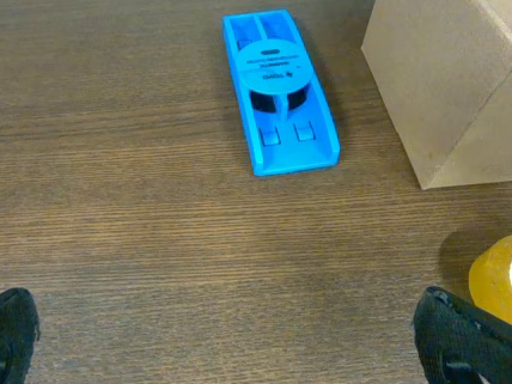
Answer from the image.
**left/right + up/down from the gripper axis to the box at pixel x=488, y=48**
The gripper should go 11.2 centimetres to the right and 4.6 centimetres up.

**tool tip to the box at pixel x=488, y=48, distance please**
15.8 centimetres away.

